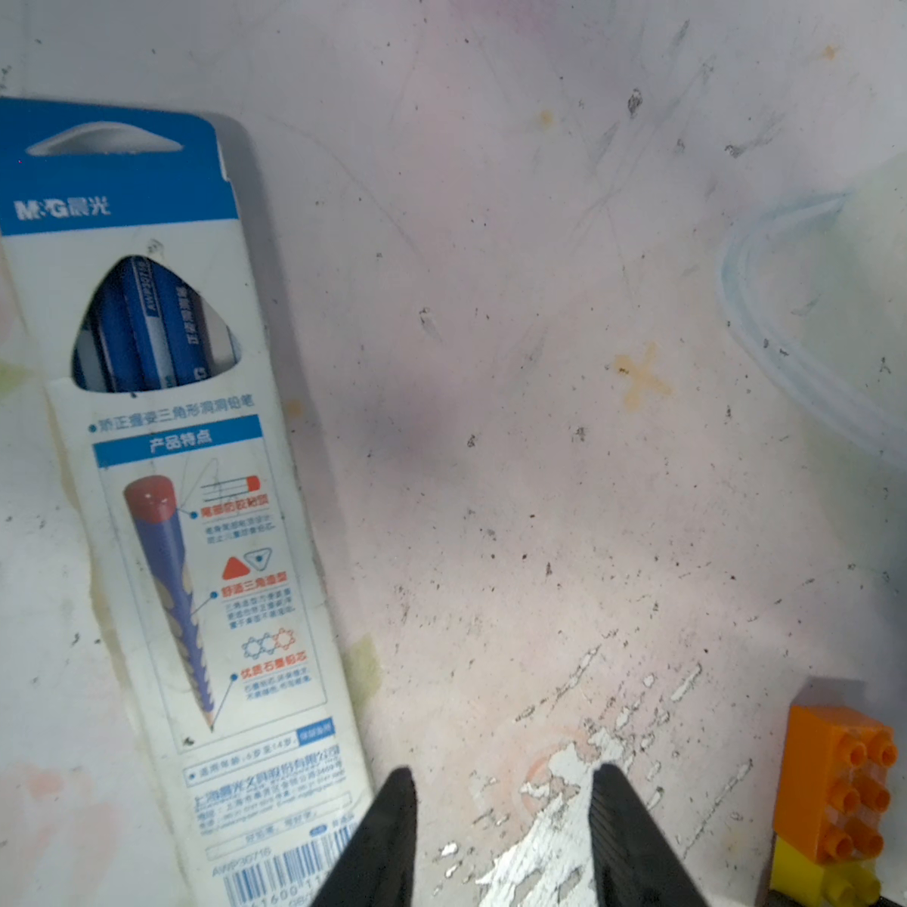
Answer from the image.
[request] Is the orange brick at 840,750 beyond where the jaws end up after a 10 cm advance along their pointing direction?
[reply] nope
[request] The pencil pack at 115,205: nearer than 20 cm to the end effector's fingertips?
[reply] yep
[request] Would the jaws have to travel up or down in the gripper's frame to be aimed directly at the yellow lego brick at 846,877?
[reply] down
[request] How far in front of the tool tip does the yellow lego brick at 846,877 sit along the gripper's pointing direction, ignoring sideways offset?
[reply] 4.5 cm
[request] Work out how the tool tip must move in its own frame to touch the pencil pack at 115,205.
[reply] 8.9 cm left; 8.9 cm up; 6.8 cm forward
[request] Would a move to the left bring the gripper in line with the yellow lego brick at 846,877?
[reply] nope
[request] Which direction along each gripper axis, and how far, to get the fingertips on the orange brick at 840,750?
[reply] 12.3 cm right; 7.7 cm down; 6.2 cm forward
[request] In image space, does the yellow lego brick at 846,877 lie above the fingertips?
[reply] nope
